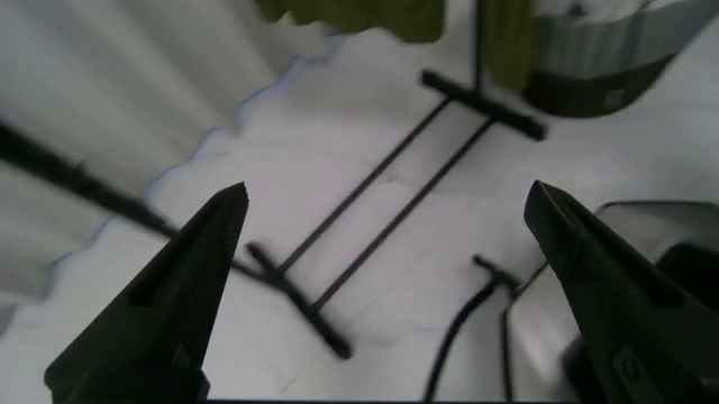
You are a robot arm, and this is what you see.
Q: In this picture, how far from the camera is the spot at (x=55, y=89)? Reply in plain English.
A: I'd say 0.894 m.
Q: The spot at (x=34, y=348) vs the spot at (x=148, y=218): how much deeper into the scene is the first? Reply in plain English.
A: by 0.569 m
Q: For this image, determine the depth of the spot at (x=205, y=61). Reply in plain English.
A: It's roughly 1.090 m from the lens.
